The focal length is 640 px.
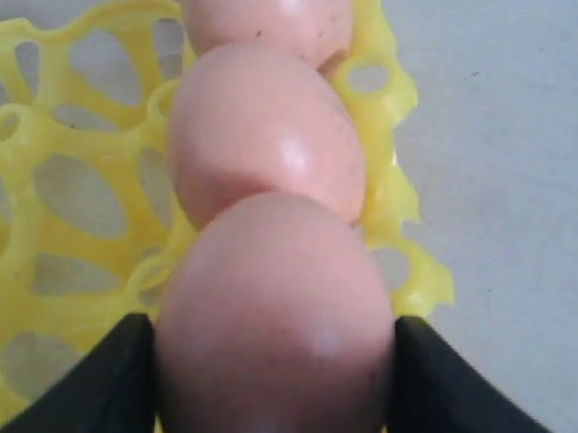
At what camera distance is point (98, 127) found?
200mm

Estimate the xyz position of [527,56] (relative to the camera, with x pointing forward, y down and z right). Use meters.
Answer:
(0.191, -0.047, 0.070)

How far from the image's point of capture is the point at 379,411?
0.10 metres

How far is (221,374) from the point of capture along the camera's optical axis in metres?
0.09

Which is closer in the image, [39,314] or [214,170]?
[214,170]

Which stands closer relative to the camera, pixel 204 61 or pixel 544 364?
pixel 204 61

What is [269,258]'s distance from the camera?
0.10m

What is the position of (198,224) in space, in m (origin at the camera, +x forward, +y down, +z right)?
(0.138, 0.002, -0.019)

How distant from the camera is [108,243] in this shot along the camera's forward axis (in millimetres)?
188

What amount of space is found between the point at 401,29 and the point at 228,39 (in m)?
0.08

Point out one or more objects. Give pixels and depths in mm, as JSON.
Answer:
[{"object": "brown egg", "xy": [273, 335], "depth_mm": 92}]

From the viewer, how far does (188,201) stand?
0.13 meters

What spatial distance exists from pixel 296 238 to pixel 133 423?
3.9 cm

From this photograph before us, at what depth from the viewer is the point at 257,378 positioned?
92mm

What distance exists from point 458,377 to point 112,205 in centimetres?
12.8

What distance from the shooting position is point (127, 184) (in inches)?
7.28

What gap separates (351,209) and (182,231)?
4.2 centimetres

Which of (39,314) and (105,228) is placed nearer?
(39,314)
